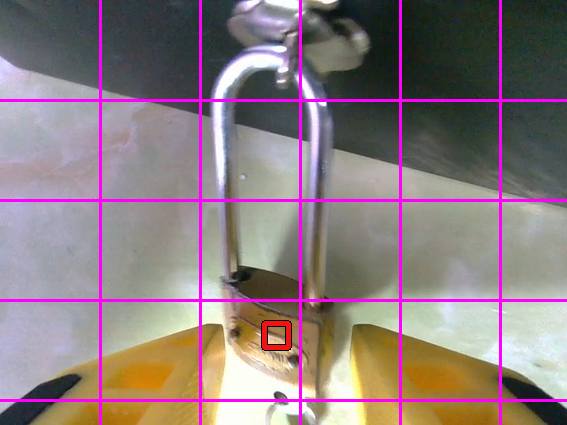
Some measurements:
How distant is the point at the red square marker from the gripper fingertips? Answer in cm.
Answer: 0.9 cm
